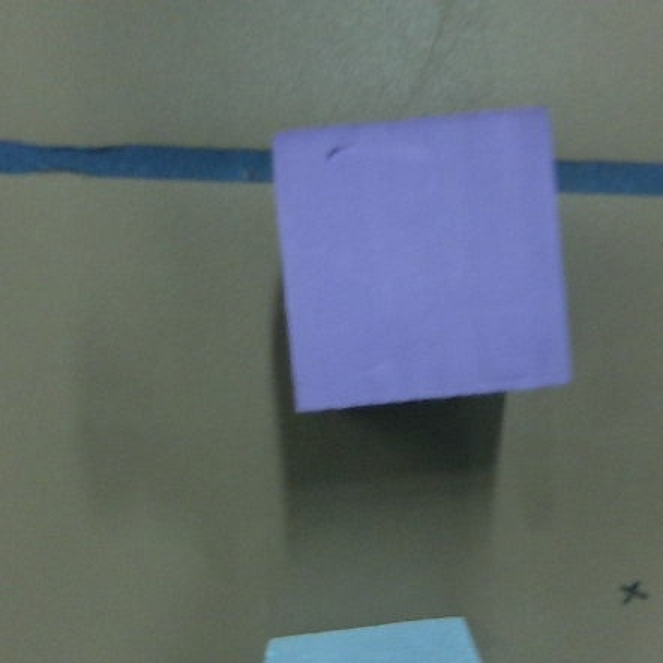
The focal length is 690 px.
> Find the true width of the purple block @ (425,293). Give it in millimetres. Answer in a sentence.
Measured across, the purple block @ (425,293) comes to 63 mm.
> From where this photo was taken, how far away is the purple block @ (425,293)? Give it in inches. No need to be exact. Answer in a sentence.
The range from the camera to the purple block @ (425,293) is 6 in.
